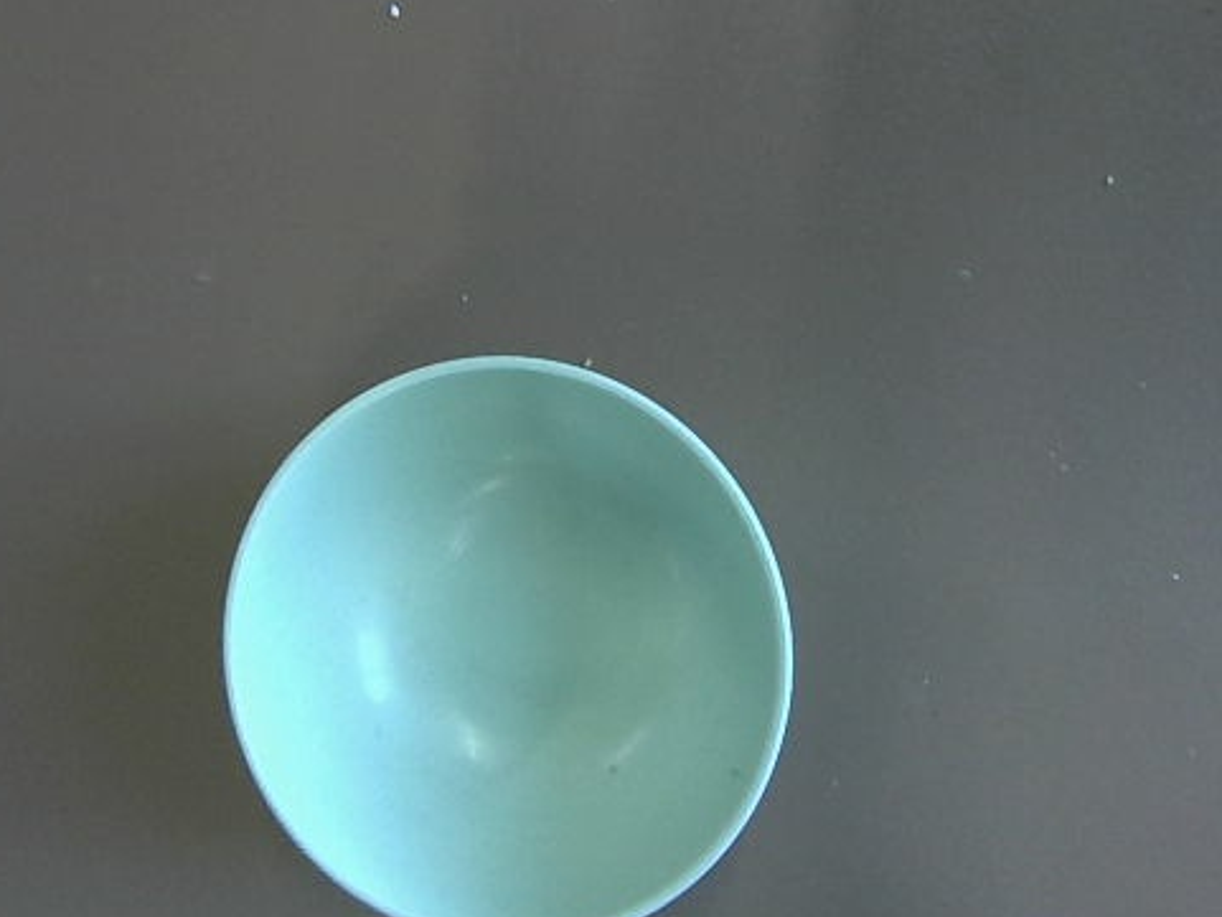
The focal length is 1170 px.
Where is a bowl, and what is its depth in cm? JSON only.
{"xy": [511, 626], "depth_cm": 32.5}
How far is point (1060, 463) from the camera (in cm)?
30.3
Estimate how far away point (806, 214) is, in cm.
31.6
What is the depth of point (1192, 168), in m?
0.299
